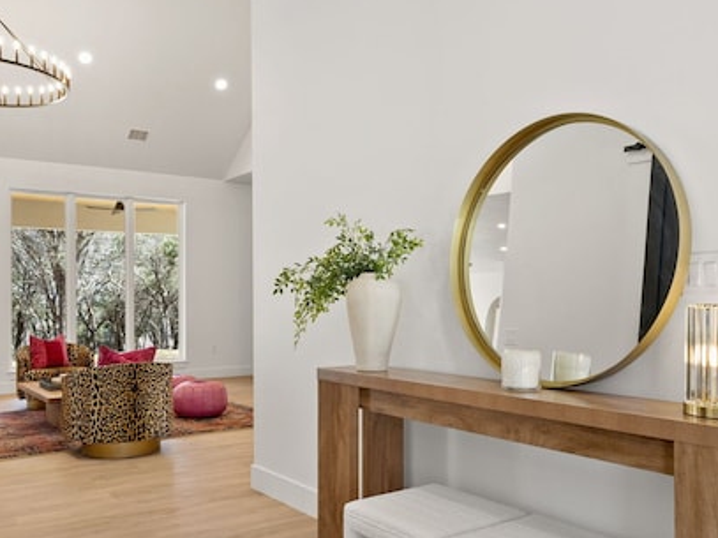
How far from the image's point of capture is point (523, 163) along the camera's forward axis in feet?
8.38

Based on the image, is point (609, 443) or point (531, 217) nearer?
point (609, 443)

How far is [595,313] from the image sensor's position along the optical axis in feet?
7.56

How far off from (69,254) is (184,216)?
1.63 metres

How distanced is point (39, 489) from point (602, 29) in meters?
3.83

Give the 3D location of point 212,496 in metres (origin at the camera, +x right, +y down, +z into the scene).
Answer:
(-0.83, 1.28, 3.96)

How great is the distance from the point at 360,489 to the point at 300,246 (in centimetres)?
139

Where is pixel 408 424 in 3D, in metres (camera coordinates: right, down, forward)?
(0.21, 0.67, 3.06)

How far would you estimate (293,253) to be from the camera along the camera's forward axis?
3844 mm

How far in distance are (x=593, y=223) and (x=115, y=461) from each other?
12.5 feet

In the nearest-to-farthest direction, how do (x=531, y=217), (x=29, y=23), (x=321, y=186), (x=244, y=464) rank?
(x=531, y=217)
(x=321, y=186)
(x=244, y=464)
(x=29, y=23)

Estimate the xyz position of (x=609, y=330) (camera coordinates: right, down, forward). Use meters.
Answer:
(0.78, 0.19, 2.25)

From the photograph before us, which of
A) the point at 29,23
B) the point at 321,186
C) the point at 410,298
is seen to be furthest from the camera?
the point at 29,23

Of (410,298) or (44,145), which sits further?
(44,145)

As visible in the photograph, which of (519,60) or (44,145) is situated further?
(44,145)

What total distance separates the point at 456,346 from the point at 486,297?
296mm

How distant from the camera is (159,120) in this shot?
8.64m

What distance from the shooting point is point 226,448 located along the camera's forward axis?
17.2ft

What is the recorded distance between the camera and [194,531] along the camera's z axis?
133 inches

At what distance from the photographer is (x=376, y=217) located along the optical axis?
3.26 m

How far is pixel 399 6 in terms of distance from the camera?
124 inches

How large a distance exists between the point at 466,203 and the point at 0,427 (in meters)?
5.06

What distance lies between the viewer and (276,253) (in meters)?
4.00
